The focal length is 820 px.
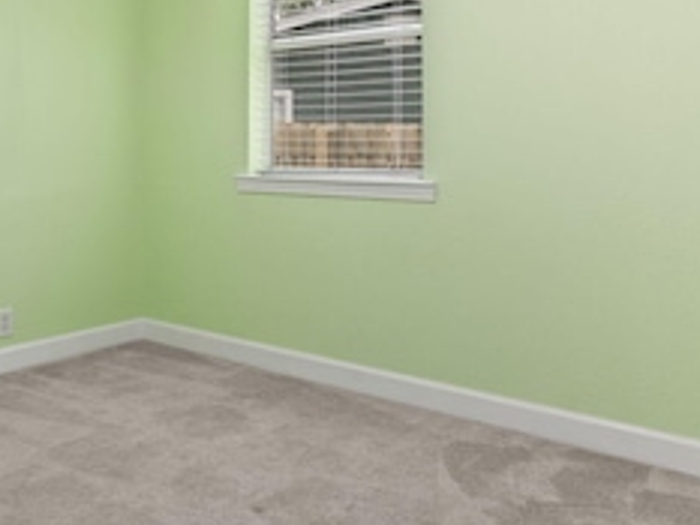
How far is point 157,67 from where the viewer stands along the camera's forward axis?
4.18 m

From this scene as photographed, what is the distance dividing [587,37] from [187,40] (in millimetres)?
2033

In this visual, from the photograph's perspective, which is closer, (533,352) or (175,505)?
(175,505)

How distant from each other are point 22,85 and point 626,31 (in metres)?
2.62

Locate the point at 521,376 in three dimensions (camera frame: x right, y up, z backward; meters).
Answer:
(0.61, -0.40, -3.24)

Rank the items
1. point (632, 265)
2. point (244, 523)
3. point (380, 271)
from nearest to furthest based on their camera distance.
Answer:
point (244, 523) → point (632, 265) → point (380, 271)

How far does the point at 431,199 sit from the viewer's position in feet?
11.0

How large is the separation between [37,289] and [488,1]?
2.46 metres

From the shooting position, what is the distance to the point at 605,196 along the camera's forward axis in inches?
117

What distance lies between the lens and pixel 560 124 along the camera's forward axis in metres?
3.02

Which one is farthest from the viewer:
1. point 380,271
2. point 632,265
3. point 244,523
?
point 380,271

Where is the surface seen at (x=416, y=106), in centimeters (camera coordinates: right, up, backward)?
(26, 67, -346)

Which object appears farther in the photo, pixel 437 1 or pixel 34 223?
pixel 34 223

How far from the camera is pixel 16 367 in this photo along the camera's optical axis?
12.4 ft

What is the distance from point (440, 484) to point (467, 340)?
732 millimetres

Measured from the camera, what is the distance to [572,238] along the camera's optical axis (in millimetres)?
3058

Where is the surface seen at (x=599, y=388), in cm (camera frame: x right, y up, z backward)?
(85, -41, -307)

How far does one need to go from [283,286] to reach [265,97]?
92 cm

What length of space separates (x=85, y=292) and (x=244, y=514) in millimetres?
2017

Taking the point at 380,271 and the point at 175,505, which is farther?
the point at 380,271

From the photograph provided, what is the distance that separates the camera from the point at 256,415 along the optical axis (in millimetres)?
3327

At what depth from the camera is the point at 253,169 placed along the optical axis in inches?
156

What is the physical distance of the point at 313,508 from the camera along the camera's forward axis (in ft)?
8.37
